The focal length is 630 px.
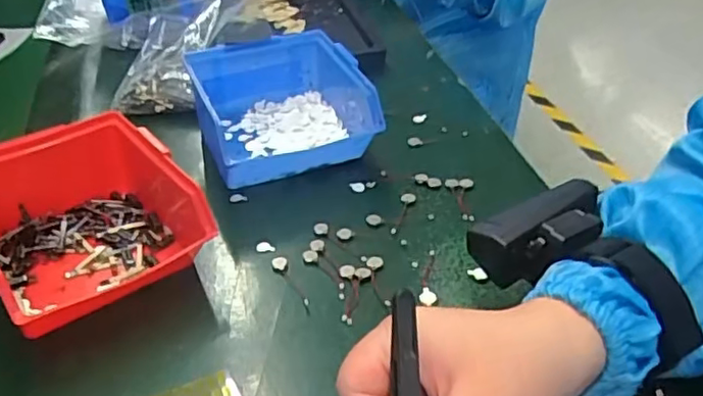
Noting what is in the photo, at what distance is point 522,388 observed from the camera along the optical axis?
0.845 ft

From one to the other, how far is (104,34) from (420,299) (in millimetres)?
467

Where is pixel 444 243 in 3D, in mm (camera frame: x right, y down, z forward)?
(60, 31, 421)

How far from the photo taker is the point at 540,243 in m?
0.324

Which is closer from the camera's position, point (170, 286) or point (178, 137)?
point (170, 286)

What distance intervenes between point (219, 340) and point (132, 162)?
0.160m

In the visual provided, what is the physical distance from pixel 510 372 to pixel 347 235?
0.186m

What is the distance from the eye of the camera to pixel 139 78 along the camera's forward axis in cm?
57.3

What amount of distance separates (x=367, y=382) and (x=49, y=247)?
246 mm

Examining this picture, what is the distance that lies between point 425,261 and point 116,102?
0.324 meters

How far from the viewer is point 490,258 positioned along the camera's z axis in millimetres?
339

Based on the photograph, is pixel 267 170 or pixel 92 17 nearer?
pixel 267 170

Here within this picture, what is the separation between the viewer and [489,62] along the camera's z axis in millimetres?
918

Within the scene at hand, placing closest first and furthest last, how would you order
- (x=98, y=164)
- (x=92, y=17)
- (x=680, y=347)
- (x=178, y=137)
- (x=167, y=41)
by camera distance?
(x=680, y=347) < (x=98, y=164) < (x=178, y=137) < (x=167, y=41) < (x=92, y=17)

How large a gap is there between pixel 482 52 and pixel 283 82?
17.78 inches

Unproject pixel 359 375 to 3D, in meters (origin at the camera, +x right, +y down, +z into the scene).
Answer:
(0.003, 0.075, 0.265)

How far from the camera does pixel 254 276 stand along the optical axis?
39.6 centimetres

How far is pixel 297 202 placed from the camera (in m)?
0.457

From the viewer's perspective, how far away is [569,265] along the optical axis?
30.8 centimetres

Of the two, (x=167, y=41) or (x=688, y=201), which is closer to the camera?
(x=688, y=201)

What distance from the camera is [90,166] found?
16.86 inches

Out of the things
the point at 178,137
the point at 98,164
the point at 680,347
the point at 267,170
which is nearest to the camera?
the point at 680,347

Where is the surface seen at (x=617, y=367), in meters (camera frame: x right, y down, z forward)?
(0.115, 0.075, 0.281)
